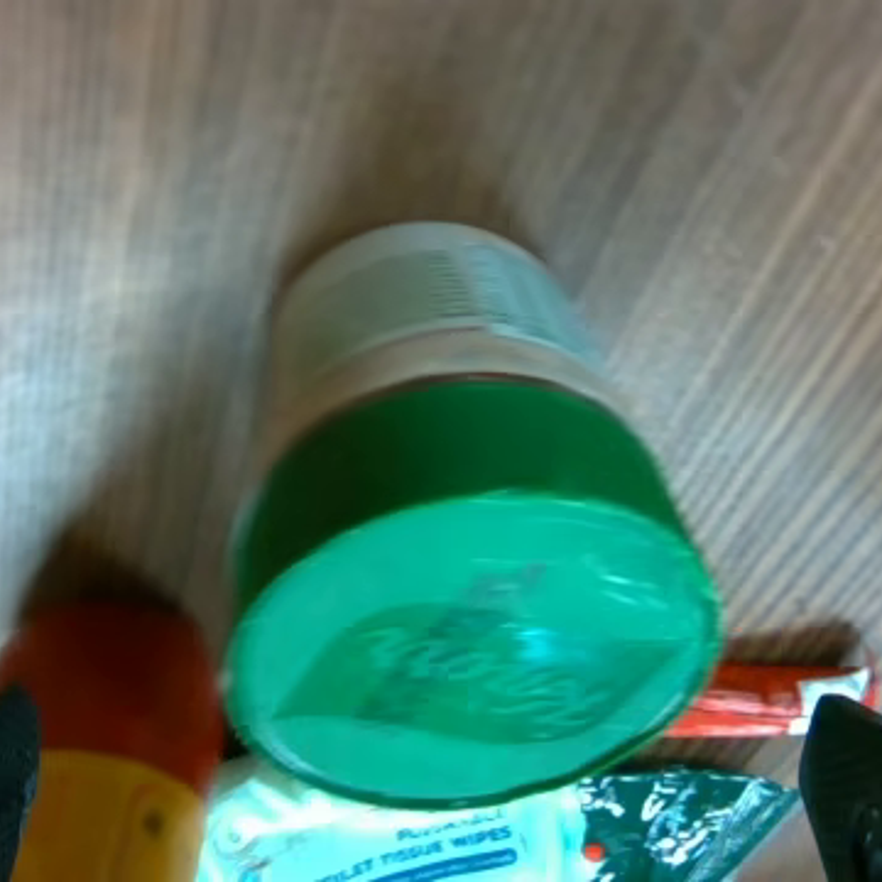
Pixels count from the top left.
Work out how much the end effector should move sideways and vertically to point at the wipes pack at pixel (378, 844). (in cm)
Correction is 1.3cm left and 13.2cm down.
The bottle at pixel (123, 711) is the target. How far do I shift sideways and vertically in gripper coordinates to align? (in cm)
Move 6.6cm left and 5.6cm down.
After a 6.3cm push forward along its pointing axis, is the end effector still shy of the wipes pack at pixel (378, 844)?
yes
